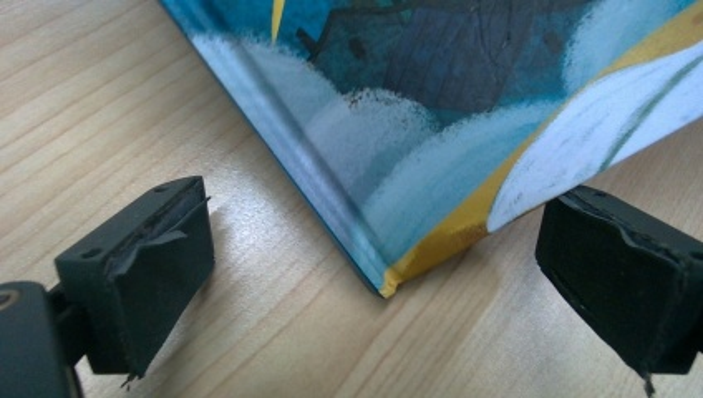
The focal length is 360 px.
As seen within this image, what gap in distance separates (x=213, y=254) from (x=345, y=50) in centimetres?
6.1

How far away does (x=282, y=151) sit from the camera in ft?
0.316

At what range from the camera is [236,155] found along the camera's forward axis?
0.107 metres

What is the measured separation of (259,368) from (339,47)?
0.081 meters

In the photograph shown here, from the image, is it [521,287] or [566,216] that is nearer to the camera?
[566,216]

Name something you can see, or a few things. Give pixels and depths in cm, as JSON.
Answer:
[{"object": "book", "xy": [390, 277], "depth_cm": 9.6}]

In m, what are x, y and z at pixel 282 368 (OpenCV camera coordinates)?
(-0.017, 0.042, 0.089)

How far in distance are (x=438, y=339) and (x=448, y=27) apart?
0.077 meters

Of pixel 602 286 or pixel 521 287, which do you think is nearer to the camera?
pixel 602 286

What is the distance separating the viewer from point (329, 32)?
85mm

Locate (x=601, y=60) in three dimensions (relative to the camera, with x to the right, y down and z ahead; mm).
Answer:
(52, -29, 74)

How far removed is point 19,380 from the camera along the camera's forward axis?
0.044 metres

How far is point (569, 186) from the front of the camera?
7.6 centimetres

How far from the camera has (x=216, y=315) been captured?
9.1 centimetres

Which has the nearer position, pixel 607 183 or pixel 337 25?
pixel 337 25

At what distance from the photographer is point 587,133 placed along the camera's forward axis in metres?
0.078

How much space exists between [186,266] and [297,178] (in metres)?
0.036

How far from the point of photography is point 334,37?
0.280 feet
